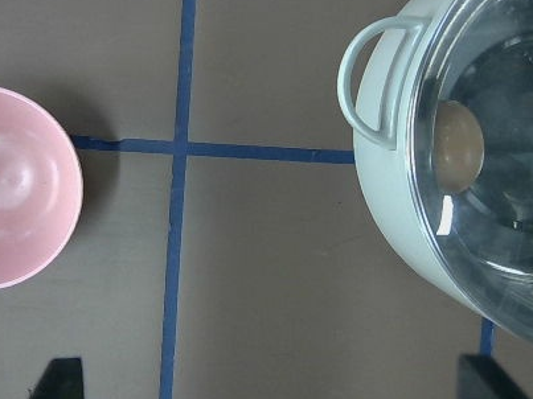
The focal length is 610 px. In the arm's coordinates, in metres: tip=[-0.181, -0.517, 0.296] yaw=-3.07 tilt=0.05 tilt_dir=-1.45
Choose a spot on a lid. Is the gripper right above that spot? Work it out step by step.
Lid: pixel (523, 149)
Where the gripper would land: (237, 206)
Gap right in the image ~ 0.194 m
Gap up in the image ~ 0.043 m
Image right, in the arm's axes = (cos(yaw), sin(yaw)) = (cos(-3.07), sin(-3.07)) = (-0.997, -0.072)
Image up, in the arm's axes = (-sin(yaw), cos(yaw)) = (0.072, -0.997)
Move = gap right * image right + gap up * image up = 0.194 * (-0.997, -0.072) + 0.043 * (0.072, -0.997) = (-0.190, -0.057) m
Goal = tip + move = (-0.181, -0.517) + (-0.190, -0.057) = (-0.371, -0.574) m
Distance to move = sqrt((-0.190)**2 + (-0.057)**2) = 0.198 m
Lined up (within 0.02 m)? 0.198 >= 0.02, so no
